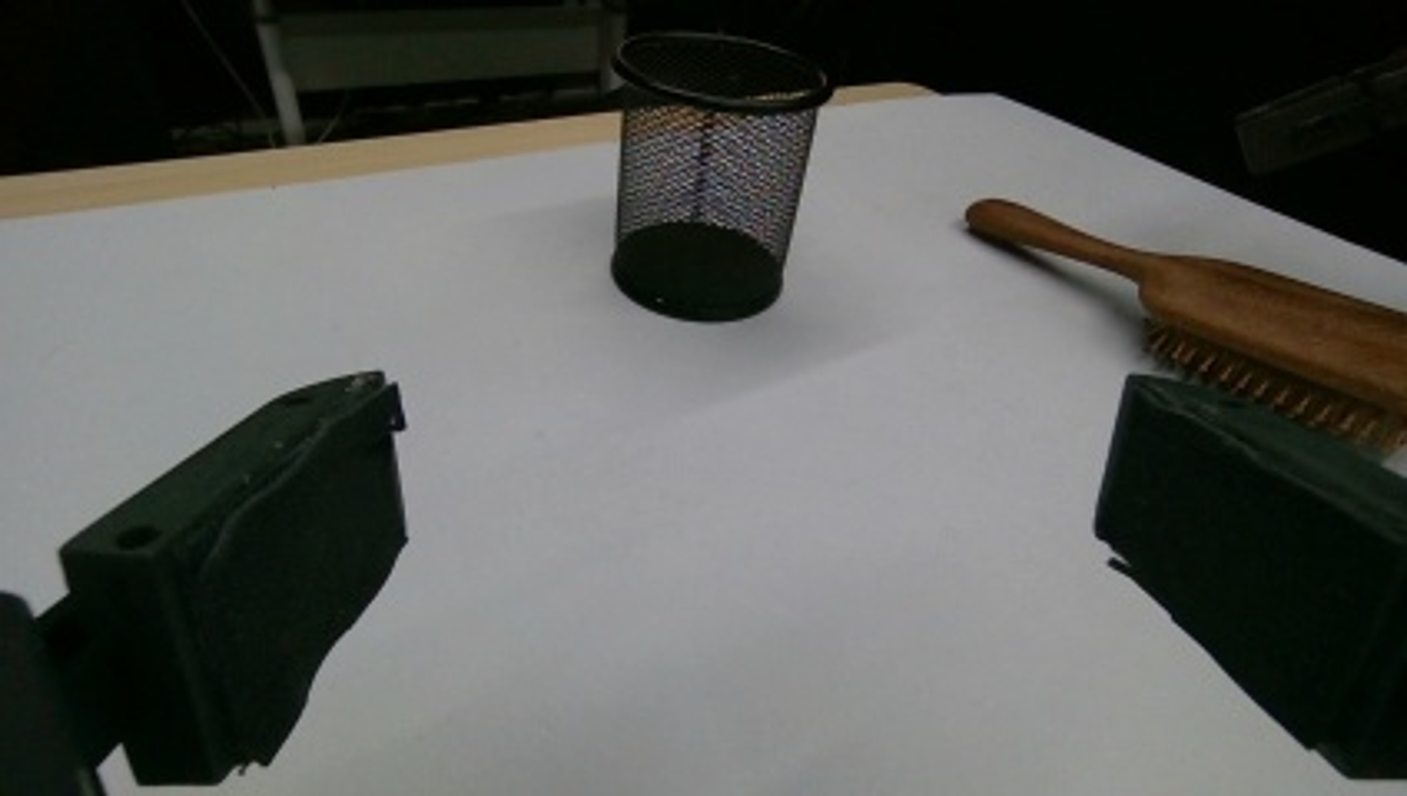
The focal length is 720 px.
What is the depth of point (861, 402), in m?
0.29
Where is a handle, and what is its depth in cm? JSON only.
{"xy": [1003, 220], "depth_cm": 40.3}
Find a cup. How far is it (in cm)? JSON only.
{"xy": [711, 144], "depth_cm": 27.1}
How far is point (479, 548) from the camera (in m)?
0.22
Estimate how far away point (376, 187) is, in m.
0.39
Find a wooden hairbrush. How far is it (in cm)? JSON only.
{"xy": [1295, 346], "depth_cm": 30.0}
